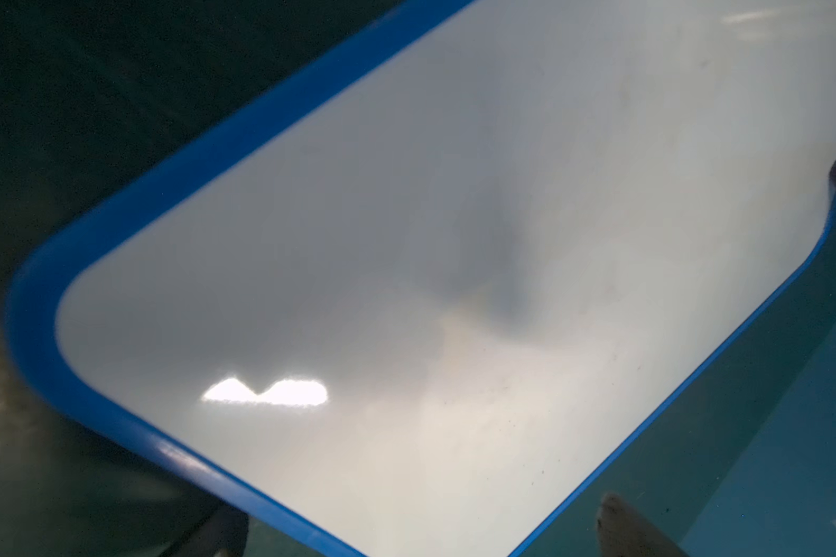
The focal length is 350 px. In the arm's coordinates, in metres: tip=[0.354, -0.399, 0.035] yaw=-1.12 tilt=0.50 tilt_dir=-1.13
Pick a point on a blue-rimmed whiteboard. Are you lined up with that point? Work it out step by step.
Blue-rimmed whiteboard: pixel (382, 314)
Going straight down, the gripper lands at: (390, 432)
Gap right in the picture ≈ -0.001 m
Gap up in the picture ≈ 0.040 m
Picture right, in the arm's axes = (cos(yaw), sin(yaw)) = (cos(-1.12), sin(-1.12)) = (0.436, -0.900)
Picture up, in the arm's axes = (-sin(yaw), cos(yaw)) = (0.900, 0.436)
Move = gap right × picture right + gap up × picture up = -0.001 × (0.436, -0.900) + 0.040 × (0.900, 0.436) = (0.036, 0.018) m
Goal = tip + move = (0.354, -0.399) + (0.036, 0.018) = (0.390, -0.381) m
Distance to move = √(0.036² + 0.018²) = 0.040 m
Lined up (within 0.02 m)? 0.040 ≥ 0.02, so no
